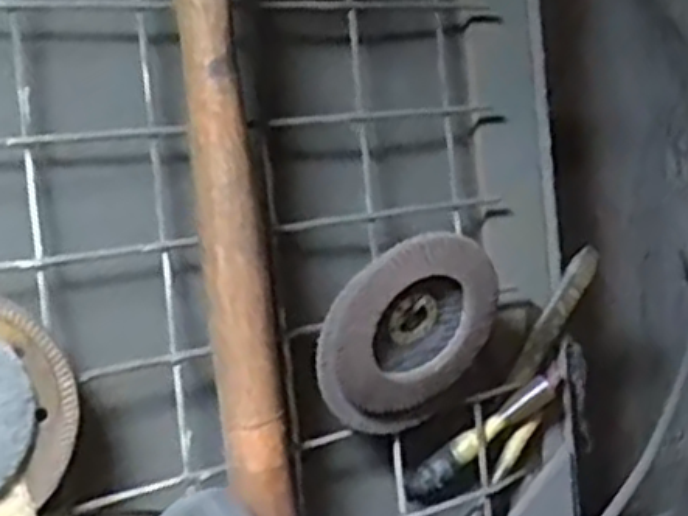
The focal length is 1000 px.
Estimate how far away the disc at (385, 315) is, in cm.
50.6
